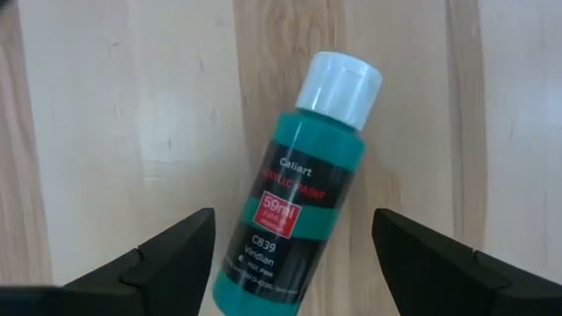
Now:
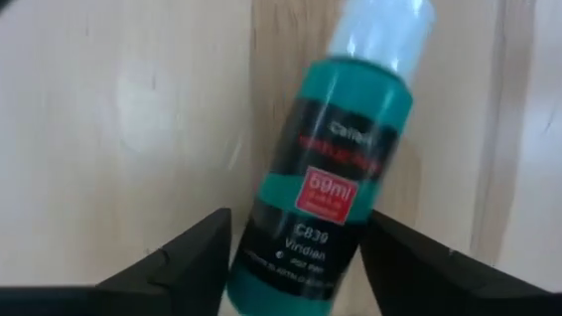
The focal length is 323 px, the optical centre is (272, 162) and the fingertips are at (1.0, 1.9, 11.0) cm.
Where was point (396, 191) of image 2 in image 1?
[380, 199]
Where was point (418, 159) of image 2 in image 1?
[395, 173]
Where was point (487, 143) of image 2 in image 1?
[455, 155]
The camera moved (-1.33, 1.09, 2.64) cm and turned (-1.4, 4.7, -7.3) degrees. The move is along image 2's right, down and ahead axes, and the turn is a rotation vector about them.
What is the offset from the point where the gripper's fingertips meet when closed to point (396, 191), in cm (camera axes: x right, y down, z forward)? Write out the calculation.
Match in image 1: (380, 199)
Lens distortion: small
Corrected for the turn = (380, 199) rotated by (1.4, -4.7, 7.3) degrees = (346, 202)
Parallax in x = 346 - 396 = -50 px
Pixels from centre = 346 - 272 = 74 px
Depth = (focal length * move right - pixels from centre * move ahead) / parallax = (323 * (-1.33) - 74 * 2.64) / (-50) = (-429.59 - 195.36) / (-50) = -624.95 / (-50) = 12.5 cm
Right of the camera = (x - centre x) * depth / focal length = (396 - 272) * 12.5 / 323 = 4.8 cm
Down from the camera = (y - centre y) * depth / focal length = (191 - 162) * 12.5 / 323 = 1.1 cm
Offset = (right, down, depth) - fingertips = (4.8, 1.1, 12.5) - (1.0, 1.9, 11.0) = (3.8, -0.8, 1.5) cm
If I closed now, would that point be between the fingertips? no
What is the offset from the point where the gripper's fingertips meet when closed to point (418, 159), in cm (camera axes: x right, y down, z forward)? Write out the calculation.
Match in image 1: (395, 173)
Lens distortion: small
Corrected for the turn = (395, 173) rotated by (1.4, -4.7, 7.3) degrees = (364, 178)
Parallax in x = 364 - 418 = -54 px
Pixels from centre = 364 - 272 = 92 px
Depth = (focal length * move right - pixels from centre * move ahead) / parallax = (323 * (-1.33) - 92 * 2.64) / (-54) = (-429.59 - 242.88) / (-54) = -672.47 / (-54) = 12.5 cm
Right of the camera = (x - centre x) * depth / focal length = (418 - 272) * 12.5 / 323 = 5.7 cm
Down from the camera = (y - centre y) * depth / focal length = (159 - 162) * 12.5 / 323 = -0.1 cm
Offset = (right, down, depth) - fingertips = (5.7, -0.1, 12.5) - (1.0, 1.9, 11.0) = (4.7, -2.0, 1.5) cm
If I closed now, would that point be between the fingertips? no
